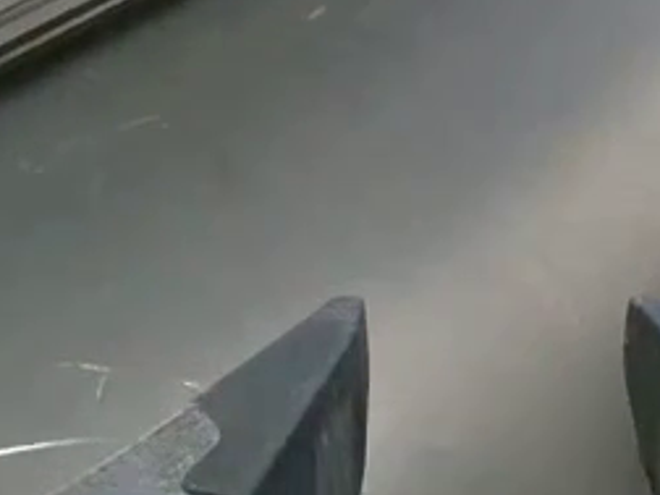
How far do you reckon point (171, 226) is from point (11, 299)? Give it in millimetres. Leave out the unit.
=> 59
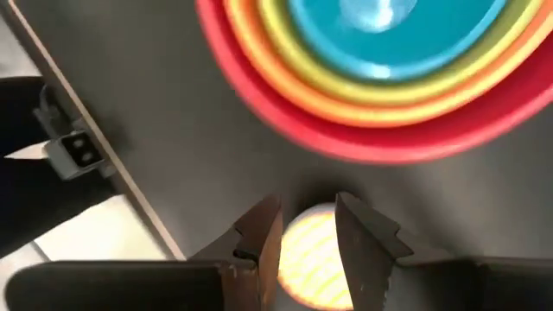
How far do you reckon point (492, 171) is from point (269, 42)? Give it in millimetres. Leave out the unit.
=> 237
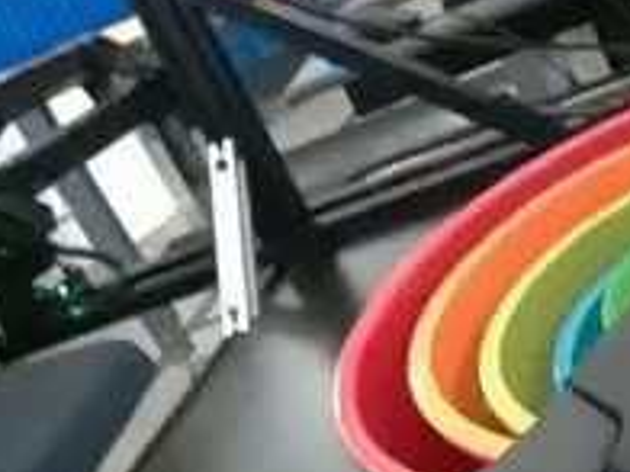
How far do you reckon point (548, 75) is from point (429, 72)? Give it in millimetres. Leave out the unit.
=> 119
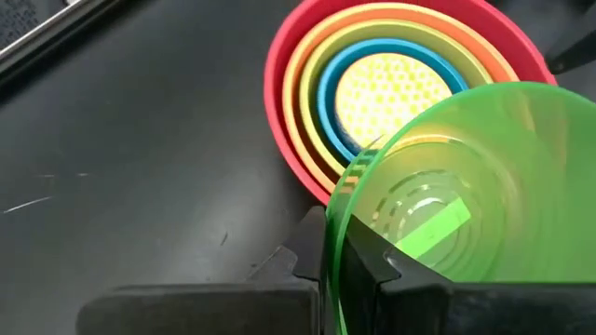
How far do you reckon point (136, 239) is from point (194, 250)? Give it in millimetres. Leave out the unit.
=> 59
